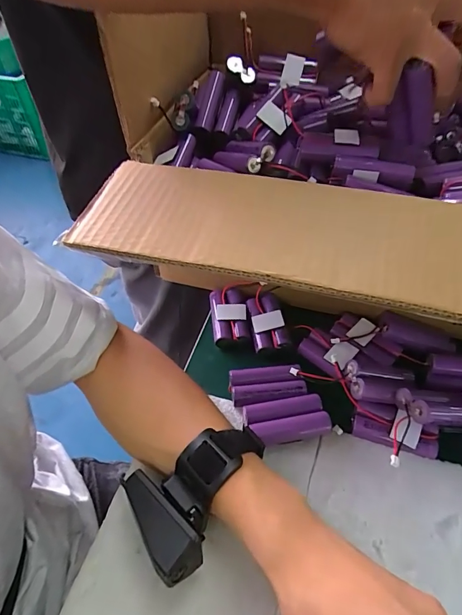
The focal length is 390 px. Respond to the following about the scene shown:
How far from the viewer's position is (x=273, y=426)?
1.025 feet

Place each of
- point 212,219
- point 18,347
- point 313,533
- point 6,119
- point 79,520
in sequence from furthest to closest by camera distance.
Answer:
point 6,119
point 79,520
point 212,219
point 18,347
point 313,533

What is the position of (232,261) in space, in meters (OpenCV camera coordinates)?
(0.001, -0.046, 0.390)

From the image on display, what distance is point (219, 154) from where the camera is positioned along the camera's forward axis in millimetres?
387

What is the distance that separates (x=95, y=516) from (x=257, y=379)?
0.877 feet

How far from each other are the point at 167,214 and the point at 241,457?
22.4 centimetres

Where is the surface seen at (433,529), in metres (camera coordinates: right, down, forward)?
(0.143, 0.157, 0.273)

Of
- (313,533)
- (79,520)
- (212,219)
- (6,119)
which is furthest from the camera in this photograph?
(6,119)

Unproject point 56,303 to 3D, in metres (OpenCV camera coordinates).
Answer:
(-0.125, -0.003, 0.277)

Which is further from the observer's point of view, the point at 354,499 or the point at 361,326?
the point at 361,326

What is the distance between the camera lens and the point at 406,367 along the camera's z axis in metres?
0.359

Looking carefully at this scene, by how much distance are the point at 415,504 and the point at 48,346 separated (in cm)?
29.0

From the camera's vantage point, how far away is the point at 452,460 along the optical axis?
30.6 centimetres

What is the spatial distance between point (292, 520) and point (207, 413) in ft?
0.334

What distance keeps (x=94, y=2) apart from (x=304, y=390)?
0.312 metres

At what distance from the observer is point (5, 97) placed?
1.806 m

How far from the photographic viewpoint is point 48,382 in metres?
0.310

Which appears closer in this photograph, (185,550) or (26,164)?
(185,550)

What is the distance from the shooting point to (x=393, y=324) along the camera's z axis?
14.59 inches

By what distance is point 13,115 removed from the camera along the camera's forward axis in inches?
73.72

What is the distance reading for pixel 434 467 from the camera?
30.3 cm

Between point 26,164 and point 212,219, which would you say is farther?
point 26,164

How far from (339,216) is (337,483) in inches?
8.29
